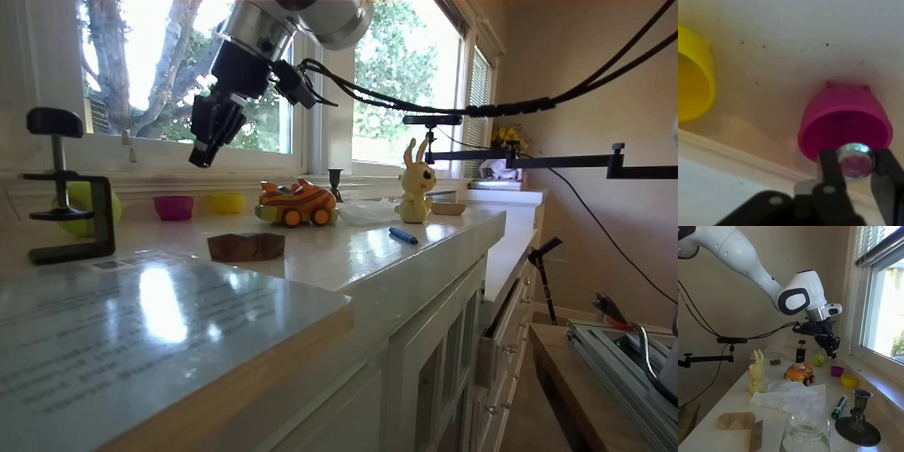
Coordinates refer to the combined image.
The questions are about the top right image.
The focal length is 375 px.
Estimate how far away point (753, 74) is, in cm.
24.3
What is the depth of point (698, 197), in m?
0.219
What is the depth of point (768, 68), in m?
0.239
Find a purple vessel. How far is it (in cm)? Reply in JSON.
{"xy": [846, 99], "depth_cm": 21.9}
